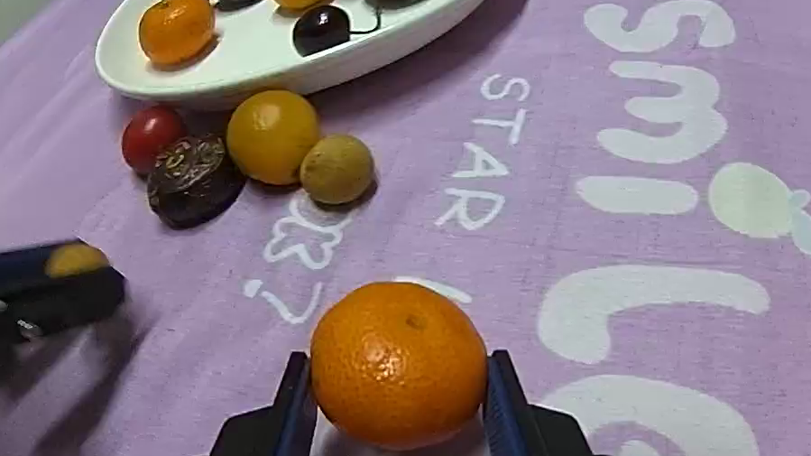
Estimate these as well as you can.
Compared with the orange at (399, 361), which side edge of the frame is the red tomato at (152, 128) farther from, right or left?
right

Measuring horizontal pixel position from the image's left edge, is the orange at (399, 361) nearer to that edge than the red tomato at (152, 128)?
no

If each object's y is its pixel distance from the top edge of the image, which is farther from zero, the orange at (399, 361) or the red tomato at (152, 128)?
the orange

If a second camera were placed far out along the first camera's view direction, facing back at it, which object would it see as more distant, the orange at (399, 361) or the red tomato at (152, 128)?
the orange

